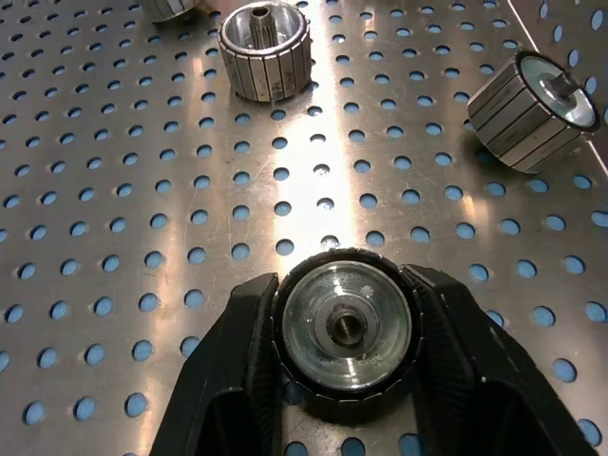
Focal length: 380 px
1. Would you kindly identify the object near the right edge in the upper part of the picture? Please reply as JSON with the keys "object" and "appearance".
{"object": "cylindrical metal part", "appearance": "silver, with a grooved side and a central shaft"}
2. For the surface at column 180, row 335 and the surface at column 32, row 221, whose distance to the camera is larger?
surface at column 32, row 221
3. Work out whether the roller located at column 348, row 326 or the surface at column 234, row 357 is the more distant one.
roller located at column 348, row 326
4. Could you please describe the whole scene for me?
A black two-fingered gripper reaches in from the bottom of the picture, with a round metal part between its fingers. More silver cylindrical parts with grooved sides sit further back on a shiny metal surface full of round holes. Bright light reflects off the metal, and a pale blue colour shows through many of the holes.
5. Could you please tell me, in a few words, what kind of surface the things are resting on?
A perforated metal sheet
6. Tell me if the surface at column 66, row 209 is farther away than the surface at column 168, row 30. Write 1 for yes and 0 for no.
0
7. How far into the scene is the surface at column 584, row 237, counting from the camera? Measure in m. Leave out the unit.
0.120
